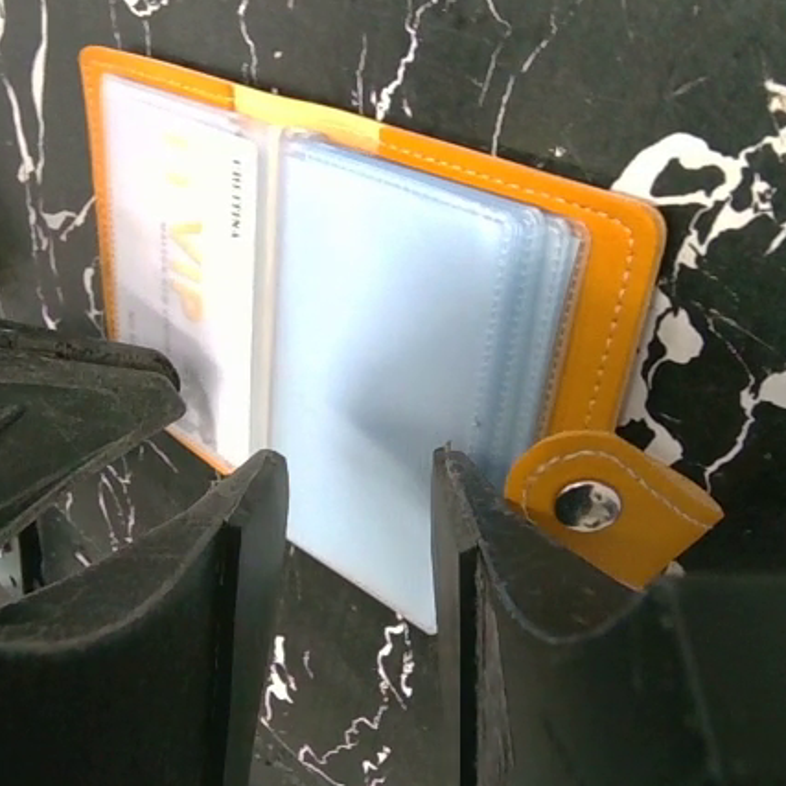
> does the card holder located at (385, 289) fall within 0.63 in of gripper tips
No
